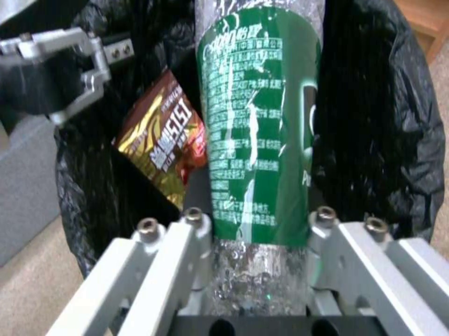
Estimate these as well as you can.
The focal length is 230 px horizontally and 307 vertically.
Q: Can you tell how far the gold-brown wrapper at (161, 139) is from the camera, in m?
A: 0.235 m
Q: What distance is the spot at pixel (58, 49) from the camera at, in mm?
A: 150 mm
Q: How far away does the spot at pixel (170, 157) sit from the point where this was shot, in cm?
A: 24.1 cm
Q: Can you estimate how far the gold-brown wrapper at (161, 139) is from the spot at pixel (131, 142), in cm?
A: 3.0 cm
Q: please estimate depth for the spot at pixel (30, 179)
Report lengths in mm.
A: 461 mm
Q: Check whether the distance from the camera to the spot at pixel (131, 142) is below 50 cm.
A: Yes
